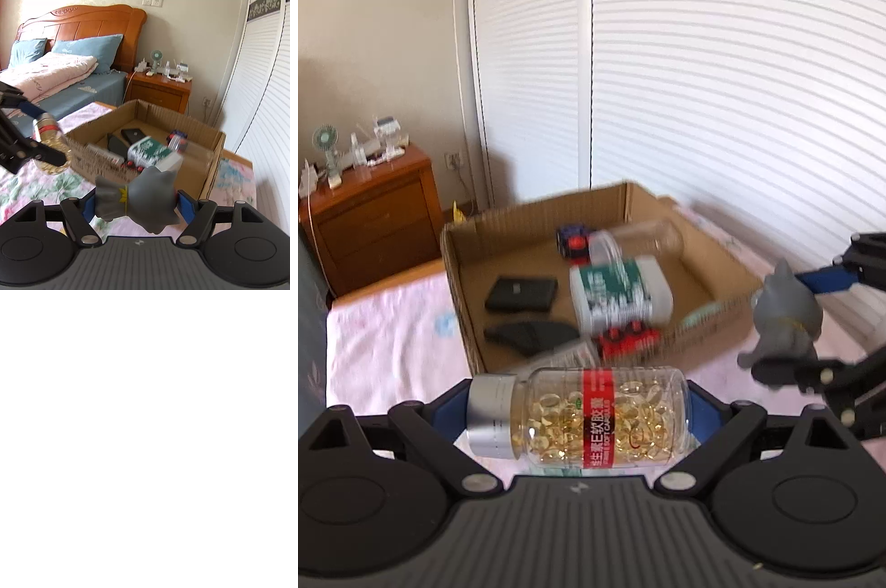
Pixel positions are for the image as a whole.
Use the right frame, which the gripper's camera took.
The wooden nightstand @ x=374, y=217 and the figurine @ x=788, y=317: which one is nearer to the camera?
the figurine
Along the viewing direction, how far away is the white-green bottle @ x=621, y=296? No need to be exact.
11 in
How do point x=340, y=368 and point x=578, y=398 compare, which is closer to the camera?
point x=578, y=398
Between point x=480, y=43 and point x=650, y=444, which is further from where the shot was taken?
point x=480, y=43
